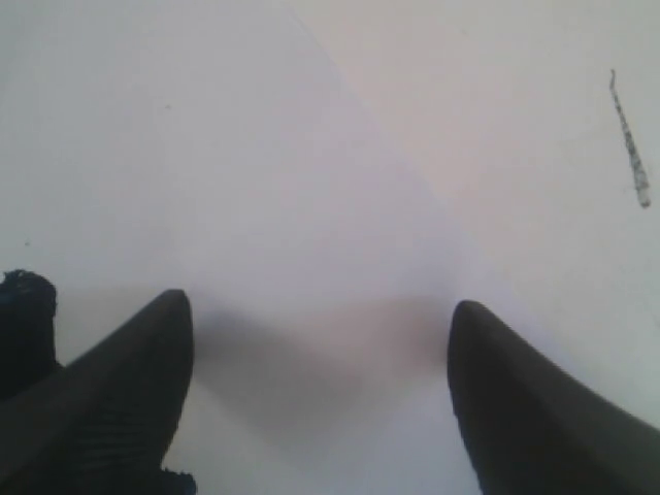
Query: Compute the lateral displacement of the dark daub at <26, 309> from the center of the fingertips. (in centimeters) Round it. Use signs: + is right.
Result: -7
